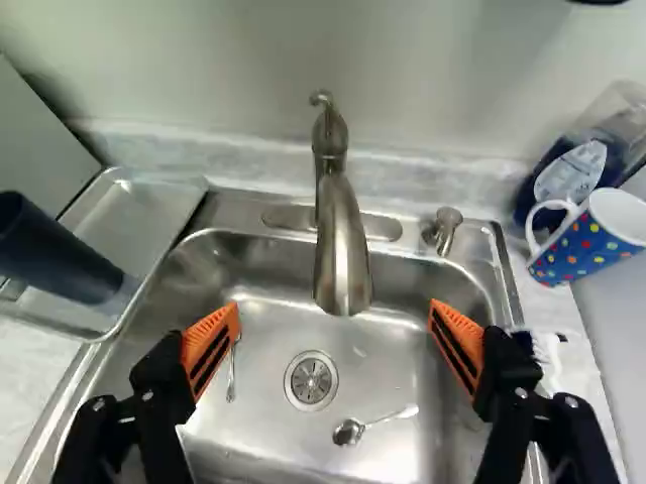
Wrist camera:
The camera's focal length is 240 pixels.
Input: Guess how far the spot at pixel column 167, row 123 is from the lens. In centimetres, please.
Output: 45.2 cm
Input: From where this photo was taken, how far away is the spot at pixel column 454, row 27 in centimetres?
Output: 27.7 cm
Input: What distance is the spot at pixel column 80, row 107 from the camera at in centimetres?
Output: 44.6 cm
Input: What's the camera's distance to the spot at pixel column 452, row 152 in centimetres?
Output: 41.2 cm
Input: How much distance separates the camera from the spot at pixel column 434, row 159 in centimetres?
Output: 40.8 cm
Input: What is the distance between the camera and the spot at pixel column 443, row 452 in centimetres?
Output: 41.4 cm
